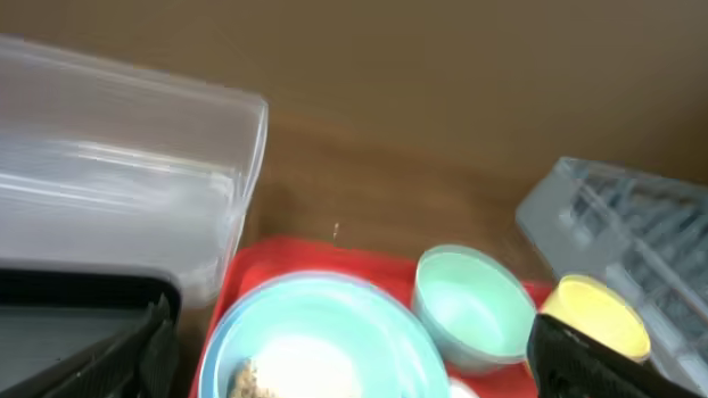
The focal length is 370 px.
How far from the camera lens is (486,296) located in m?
0.39

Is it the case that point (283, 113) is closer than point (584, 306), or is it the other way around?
point (584, 306)

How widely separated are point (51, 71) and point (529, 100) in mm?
644

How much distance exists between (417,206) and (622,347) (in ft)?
0.87

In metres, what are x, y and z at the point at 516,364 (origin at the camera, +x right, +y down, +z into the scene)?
(0.152, 0.156, 0.344)

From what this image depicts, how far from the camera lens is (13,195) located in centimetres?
32.1

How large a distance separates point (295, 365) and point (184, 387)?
78mm

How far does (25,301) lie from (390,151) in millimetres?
469

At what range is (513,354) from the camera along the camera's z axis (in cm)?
33.1

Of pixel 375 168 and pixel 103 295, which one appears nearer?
pixel 103 295

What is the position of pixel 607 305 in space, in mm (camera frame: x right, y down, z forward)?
(230, 97, 332)

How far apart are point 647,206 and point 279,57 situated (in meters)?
0.60

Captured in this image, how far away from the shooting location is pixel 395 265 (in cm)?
39.0

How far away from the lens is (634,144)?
69.6 cm

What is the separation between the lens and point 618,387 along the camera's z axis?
0.207 ft

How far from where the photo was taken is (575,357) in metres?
0.07

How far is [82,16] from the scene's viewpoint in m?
0.49

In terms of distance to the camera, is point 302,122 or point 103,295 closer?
point 103,295

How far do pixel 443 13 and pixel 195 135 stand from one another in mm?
378

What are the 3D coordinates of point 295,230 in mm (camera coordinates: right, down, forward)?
(-64, 34, 402)

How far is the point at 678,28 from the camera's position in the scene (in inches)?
22.20

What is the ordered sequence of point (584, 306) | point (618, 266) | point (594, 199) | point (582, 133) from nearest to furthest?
1. point (584, 306)
2. point (618, 266)
3. point (594, 199)
4. point (582, 133)

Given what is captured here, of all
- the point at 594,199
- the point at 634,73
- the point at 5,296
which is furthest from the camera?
the point at 634,73
